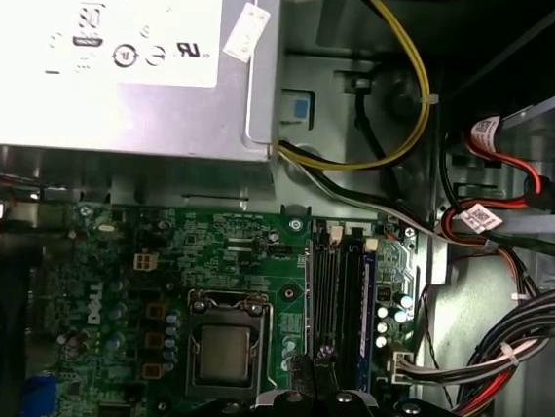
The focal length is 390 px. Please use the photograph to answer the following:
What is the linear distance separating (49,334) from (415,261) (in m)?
0.235

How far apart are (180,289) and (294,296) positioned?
0.072 meters

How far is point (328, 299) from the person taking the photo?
237 mm

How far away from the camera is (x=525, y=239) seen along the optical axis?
6.99 inches

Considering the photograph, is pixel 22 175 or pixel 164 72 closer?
pixel 164 72

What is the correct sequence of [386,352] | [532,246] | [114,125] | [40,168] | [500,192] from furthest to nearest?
1. [500,192]
2. [386,352]
3. [532,246]
4. [40,168]
5. [114,125]

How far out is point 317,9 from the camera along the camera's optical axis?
204mm

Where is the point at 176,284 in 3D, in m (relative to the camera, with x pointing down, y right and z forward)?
(0.048, -0.063, 0.243)

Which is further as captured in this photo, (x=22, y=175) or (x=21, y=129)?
(x=22, y=175)

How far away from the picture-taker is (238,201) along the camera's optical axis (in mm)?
252

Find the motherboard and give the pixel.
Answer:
(103, 274)

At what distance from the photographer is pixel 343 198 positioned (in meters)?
0.240

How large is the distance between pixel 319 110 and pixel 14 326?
212 mm

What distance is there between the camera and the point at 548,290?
189 mm

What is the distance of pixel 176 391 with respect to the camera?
238 mm

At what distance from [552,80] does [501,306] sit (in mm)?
163

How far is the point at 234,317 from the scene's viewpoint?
0.776 feet

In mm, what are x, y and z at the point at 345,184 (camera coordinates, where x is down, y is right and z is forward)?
(-16, 45, 256)
